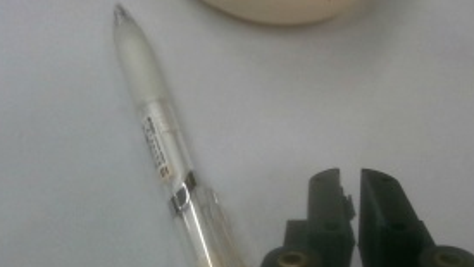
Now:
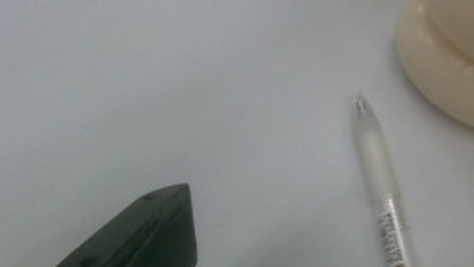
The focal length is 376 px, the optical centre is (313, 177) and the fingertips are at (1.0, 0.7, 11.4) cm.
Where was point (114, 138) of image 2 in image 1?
out of view
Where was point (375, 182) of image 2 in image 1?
[136, 87]
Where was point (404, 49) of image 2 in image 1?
out of view
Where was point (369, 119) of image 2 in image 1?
[129, 26]
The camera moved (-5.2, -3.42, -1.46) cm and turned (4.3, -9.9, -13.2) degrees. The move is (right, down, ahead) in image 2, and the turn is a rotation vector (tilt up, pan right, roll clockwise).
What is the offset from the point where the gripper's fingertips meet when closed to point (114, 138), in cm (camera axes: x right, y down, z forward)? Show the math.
Same point in image 1: out of view, so can't triangulate
Depth by eye ~ 15.5 cm
Right of the camera = (x - centre x) * depth / focal length = (114 - 313) * 15.5 / 376 = -8.2 cm
Down from the camera = (y - centre y) * depth / focal length = (138 - 177) * 15.5 / 376 = -1.6 cm
From the fingertips = (right, down, depth) - fingertips = (-8.2, -1.6, 15.5) - (1.0, 0.7, 11.4) = (-9.2, -2.3, 4.1) cm
Is that point where the fingertips would close? no
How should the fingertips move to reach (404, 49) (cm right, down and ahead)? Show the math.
Same point in image 1: out of view, so can't triangulate
Depth by eye ~ 17.5 cm
Right of the camera = (x - centre x) * depth / focal length = (404 - 313) * 17.5 / 376 = 4.2 cm
Down from the camera = (y - centre y) * depth / focal length = (49 - 177) * 17.5 / 376 = -6.0 cm
From the fingertips = (right, down, depth) - fingertips = (4.2, -6.0, 17.5) - (1.0, 0.7, 11.4) = (3.2, -6.7, 6.1) cm
Is that point where the fingertips would close? no
